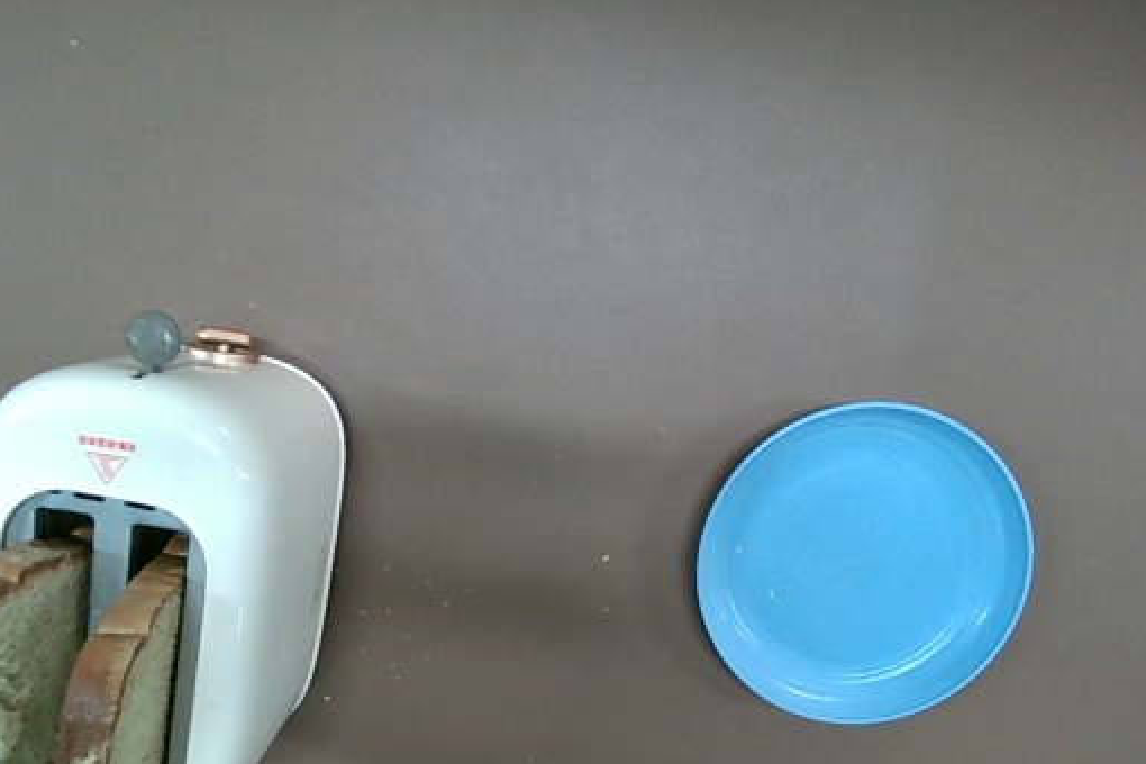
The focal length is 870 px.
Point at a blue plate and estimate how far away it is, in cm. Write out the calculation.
Pixel: (866, 549)
Edge pixels: (746, 683), (985, 443)
Size in the image = √((985 − 746)² + (683 − 443)²) = 339 px
True size ≈ 19.9 cm
Distance = focal length × true size / size in the image = 870 × 19.9 / 339 = 51.1 cm
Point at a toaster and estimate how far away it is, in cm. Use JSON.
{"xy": [207, 441], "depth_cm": 36.0}
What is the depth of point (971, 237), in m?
0.50
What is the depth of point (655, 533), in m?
0.53
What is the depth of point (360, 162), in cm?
49.0
